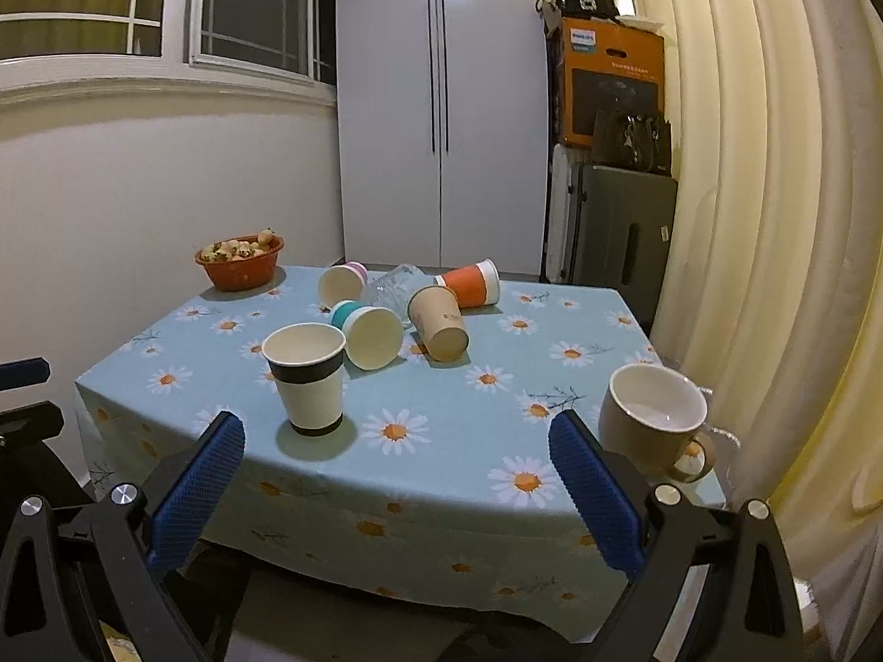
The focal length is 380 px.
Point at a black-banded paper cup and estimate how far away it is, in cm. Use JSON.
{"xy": [304, 354], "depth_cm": 33.4}
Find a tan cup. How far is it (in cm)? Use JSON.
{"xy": [434, 312], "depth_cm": 46.1}
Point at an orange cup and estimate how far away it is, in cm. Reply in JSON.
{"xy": [476, 284], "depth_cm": 55.8}
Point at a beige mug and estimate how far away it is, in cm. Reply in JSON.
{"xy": [654, 412], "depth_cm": 30.4}
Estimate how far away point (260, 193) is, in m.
1.26
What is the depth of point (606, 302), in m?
0.59
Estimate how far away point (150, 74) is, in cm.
64.9
